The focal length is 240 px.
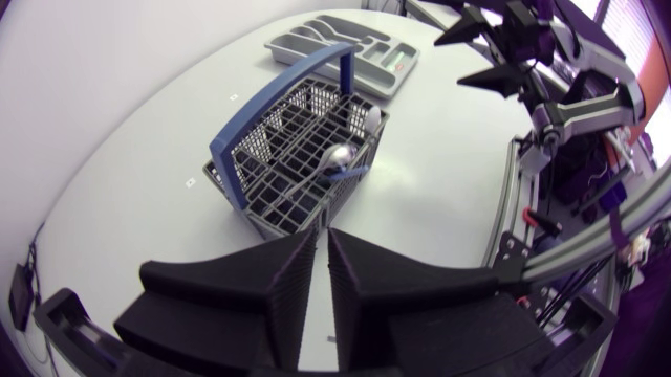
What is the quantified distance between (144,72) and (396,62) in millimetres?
723

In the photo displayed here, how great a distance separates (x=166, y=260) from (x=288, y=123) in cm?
30.0

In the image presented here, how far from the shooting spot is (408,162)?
0.420m

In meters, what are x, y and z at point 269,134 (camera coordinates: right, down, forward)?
(-0.071, -0.047, 0.296)

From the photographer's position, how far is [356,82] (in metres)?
0.491

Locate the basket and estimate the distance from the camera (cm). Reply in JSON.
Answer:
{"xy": [299, 152], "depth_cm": 27.7}

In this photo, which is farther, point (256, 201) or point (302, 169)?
point (302, 169)

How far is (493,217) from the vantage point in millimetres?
360

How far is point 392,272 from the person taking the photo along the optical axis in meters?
0.050

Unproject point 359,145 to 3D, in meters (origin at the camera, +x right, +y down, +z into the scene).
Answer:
(0.042, -0.032, 0.295)

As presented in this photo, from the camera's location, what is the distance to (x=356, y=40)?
2.048 ft

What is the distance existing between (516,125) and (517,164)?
8.57 inches

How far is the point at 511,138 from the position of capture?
1.542 ft

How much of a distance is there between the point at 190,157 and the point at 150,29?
1.337ft

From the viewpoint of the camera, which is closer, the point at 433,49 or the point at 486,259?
the point at 486,259

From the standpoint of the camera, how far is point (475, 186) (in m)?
0.394

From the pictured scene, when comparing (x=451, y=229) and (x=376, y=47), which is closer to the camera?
(x=451, y=229)

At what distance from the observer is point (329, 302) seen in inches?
11.51
